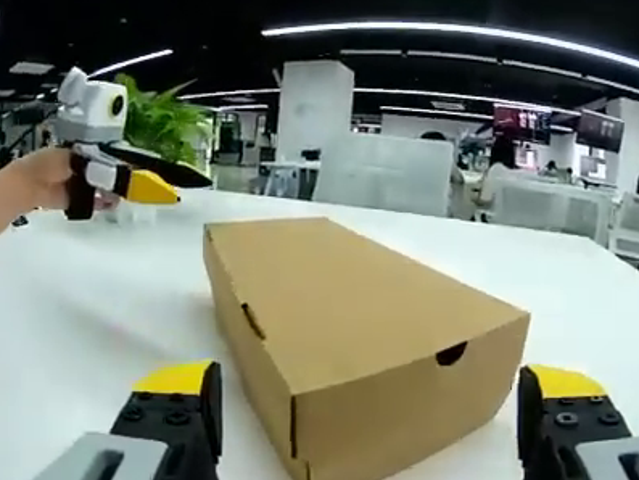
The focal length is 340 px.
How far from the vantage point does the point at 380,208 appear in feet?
3.617

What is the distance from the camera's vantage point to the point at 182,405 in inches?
3.13

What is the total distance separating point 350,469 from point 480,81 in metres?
5.516

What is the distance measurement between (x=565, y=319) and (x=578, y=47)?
4.173 metres

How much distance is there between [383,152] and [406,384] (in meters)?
1.053

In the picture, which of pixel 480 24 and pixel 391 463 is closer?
pixel 391 463

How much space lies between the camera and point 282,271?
242 millimetres

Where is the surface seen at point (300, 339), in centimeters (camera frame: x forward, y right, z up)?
(15.5, -1.0, -4.7)

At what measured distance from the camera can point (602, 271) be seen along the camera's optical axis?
51.3 centimetres

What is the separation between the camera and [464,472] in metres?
0.161

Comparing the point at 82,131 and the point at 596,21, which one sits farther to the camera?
the point at 596,21

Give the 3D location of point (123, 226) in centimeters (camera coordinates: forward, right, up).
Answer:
(68.3, -45.2, 2.3)

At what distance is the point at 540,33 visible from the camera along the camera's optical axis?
2.599 metres

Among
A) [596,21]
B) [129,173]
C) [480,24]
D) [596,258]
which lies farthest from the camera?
[480,24]

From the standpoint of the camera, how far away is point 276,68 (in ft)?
15.266

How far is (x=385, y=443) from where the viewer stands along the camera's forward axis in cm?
14.9

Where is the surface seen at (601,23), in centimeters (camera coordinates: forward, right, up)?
(192.0, 271.5, 211.1)

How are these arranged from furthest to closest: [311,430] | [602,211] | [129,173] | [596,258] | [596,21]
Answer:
1. [596,21]
2. [602,211]
3. [596,258]
4. [129,173]
5. [311,430]

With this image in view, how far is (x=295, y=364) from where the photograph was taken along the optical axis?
0.440 feet

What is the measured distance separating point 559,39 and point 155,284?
4255 mm

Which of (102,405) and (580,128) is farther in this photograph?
(580,128)

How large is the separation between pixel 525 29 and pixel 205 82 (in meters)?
4.521

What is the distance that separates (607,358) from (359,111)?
494.5 cm
